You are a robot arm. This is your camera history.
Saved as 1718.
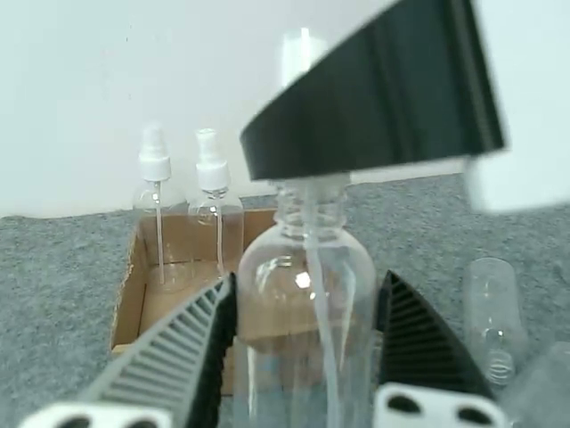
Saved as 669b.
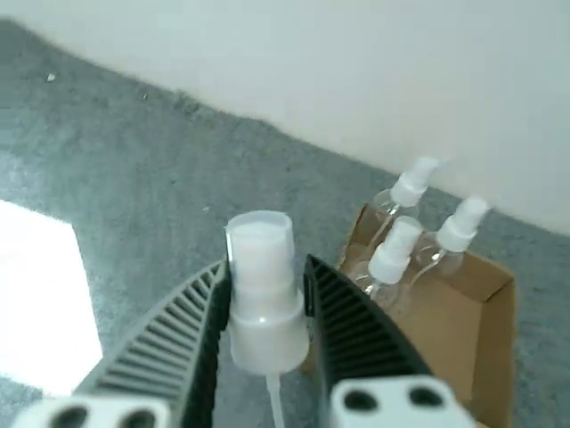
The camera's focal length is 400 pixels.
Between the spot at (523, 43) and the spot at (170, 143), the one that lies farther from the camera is the spot at (170, 143).
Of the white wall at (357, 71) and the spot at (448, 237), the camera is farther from the white wall at (357, 71).
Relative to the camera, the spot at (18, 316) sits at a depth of 32.1 cm.
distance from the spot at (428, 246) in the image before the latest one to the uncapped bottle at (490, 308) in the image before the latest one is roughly 9.4 cm
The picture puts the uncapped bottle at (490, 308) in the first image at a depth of 36.6 cm.
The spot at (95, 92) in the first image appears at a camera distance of 42.9 cm.
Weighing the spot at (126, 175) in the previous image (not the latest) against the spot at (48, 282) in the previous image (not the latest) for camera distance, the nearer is the spot at (48, 282) in the previous image (not the latest).
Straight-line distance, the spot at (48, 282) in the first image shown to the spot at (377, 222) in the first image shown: 34.2 cm.
